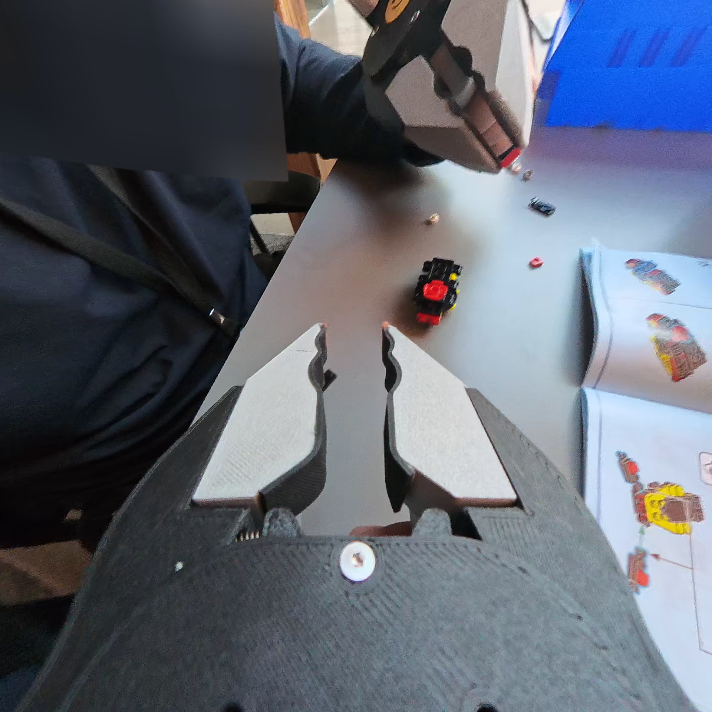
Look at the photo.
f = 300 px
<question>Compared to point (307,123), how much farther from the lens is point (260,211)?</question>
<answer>0.080 m</answer>
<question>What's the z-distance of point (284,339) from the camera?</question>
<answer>0.238 m</answer>
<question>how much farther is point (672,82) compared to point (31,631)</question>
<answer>0.067 m</answer>
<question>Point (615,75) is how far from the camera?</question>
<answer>0.277 m</answer>
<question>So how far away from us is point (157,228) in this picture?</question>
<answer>0.235 m</answer>
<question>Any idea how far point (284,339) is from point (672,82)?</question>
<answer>0.413 m</answer>
